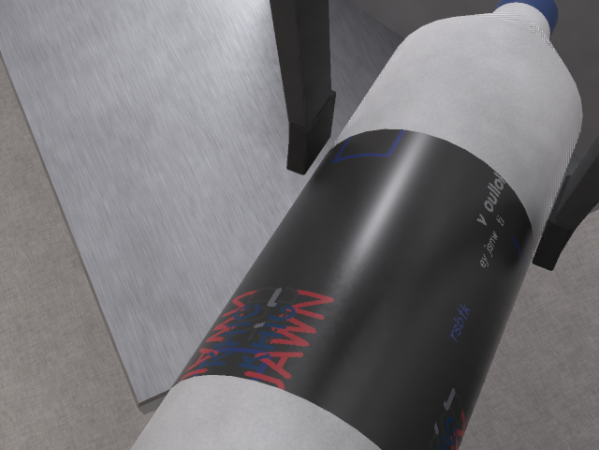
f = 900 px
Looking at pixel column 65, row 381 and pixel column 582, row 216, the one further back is pixel column 65, row 381.
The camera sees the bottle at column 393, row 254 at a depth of 0.276 metres.
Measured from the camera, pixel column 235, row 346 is 0.258 metres away.
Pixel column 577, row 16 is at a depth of 0.522 metres.
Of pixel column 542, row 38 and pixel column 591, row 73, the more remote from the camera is pixel column 591, row 73.
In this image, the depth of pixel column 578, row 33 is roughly 0.532 metres.
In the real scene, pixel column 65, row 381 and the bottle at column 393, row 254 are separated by 1.007 metres, point to point.
